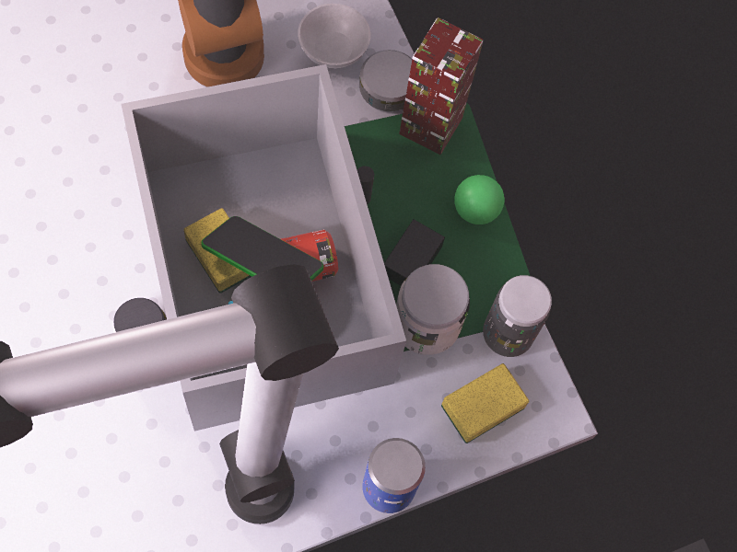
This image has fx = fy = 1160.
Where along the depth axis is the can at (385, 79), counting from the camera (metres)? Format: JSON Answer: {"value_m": 1.62}
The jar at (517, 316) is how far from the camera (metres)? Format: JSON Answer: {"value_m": 1.40}
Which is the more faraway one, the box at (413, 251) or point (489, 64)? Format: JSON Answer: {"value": "point (489, 64)"}
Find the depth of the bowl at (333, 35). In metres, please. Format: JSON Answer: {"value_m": 1.68}
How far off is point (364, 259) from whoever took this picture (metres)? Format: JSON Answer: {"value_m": 1.43}
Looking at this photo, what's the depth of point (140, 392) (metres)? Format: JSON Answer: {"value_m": 1.47}
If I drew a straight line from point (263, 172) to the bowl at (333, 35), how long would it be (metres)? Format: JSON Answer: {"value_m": 0.24}
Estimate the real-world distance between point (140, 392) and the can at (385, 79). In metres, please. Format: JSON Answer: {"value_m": 0.55}
